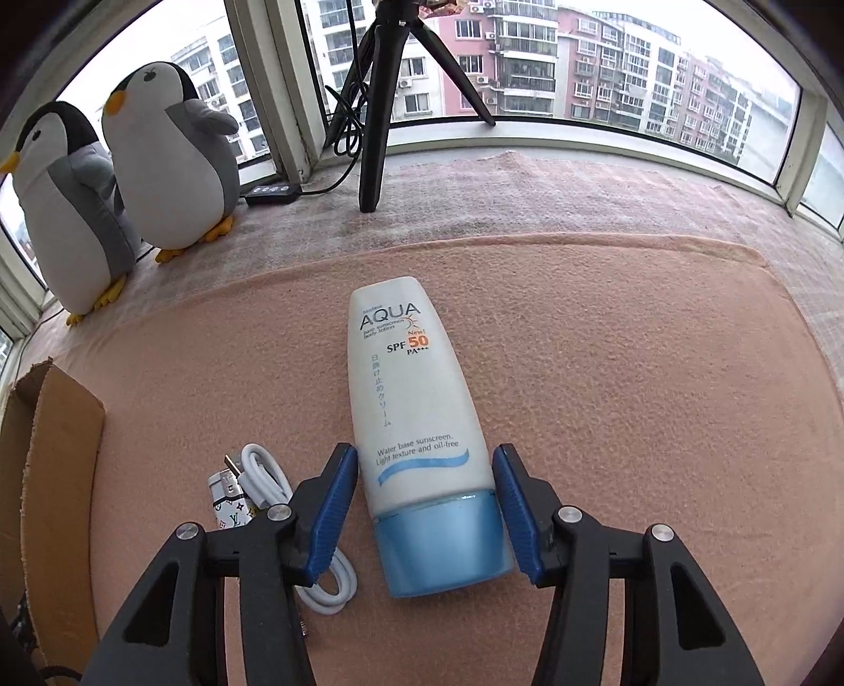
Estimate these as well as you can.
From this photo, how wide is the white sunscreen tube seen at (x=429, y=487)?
4.5 cm
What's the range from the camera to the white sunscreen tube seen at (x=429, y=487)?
9.7 cm
